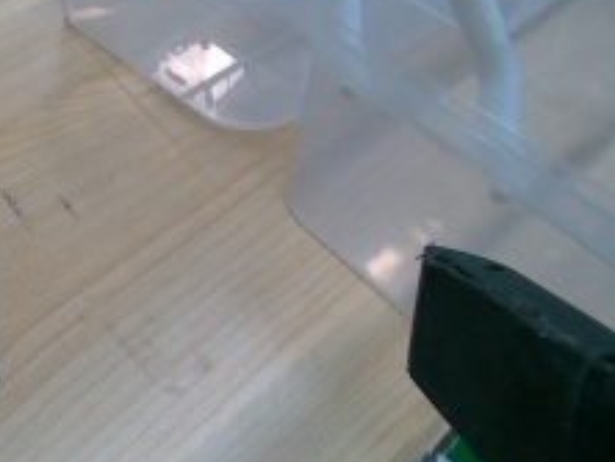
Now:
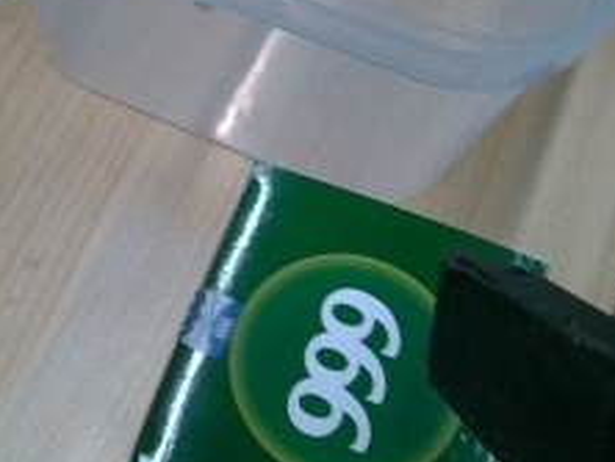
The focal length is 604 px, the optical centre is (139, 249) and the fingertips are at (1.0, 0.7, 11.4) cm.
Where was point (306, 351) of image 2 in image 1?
out of view
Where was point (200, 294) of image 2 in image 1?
[430, 457]
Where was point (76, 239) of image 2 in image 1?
[254, 360]
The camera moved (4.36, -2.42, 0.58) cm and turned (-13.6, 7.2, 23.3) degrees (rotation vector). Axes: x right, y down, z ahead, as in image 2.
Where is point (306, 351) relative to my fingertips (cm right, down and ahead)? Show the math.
In image 1: out of view, so can't triangulate
Estimated depth ~ 14.4 cm
Right of the camera = (x - centre x) * depth / focal length = (306 - 139) * 14.4 / 604 = 4.0 cm
Down from the camera = (y - centre y) * depth / focal length = (351 - 249) * 14.4 / 604 = 2.4 cm
Offset = (right, down, depth) - fingertips = (4.0, 2.4, 14.4) - (1.0, 0.7, 11.4) = (3.0, 1.7, 3.0) cm
Is that point where the fingertips would close? no
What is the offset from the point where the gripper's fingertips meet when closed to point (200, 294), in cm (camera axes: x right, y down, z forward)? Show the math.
In image 1: (430, 457)
Lens distortion: small
Corrected for the turn = (430, 457) rotated by (13.6, -7.2, -23.3) degrees = (361, 198)
Parallax in x = 361 - 200 = 161 px
Pixels from centre = 361 - 139 = 222 px
Depth = (focal length * move right - pixels from centre * move ahead) / parallax = (604 * 4.36 - 222 * 0.58) / 161 = (2633.44 - 128.76) / 161 = 2504.68 / 161 = 15.6 cm
Right of the camera = (x - centre x) * depth / focal length = (200 - 139) * 15.6 / 604 = 1.6 cm
Down from the camera = (y - centre y) * depth / focal length = (294 - 249) * 15.6 / 604 = 1.2 cm
Offset = (right, down, depth) - fingertips = (1.6, 1.2, 15.6) - (1.0, 0.7, 11.4) = (0.6, 0.5, 4.2) cm
Is that point where the fingertips would close? no
